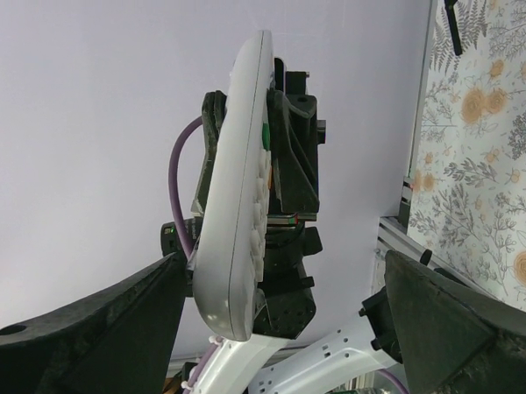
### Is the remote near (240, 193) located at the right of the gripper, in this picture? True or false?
False

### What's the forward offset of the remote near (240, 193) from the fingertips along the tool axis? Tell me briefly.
I'd say 0.7cm.

